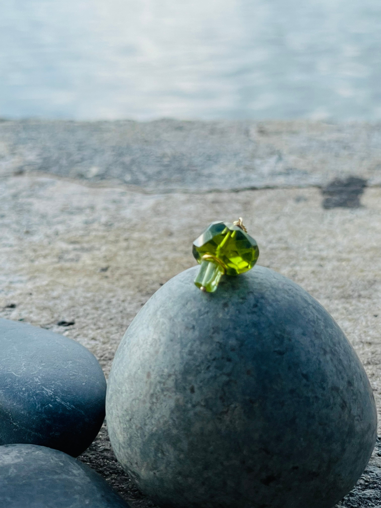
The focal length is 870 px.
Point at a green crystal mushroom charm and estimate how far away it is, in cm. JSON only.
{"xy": [223, 253], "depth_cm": 16.4}
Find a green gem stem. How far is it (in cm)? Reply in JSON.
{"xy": [209, 276], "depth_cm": 16.3}
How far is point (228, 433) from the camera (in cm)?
15.6
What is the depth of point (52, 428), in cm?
18.0
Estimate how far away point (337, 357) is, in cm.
16.5
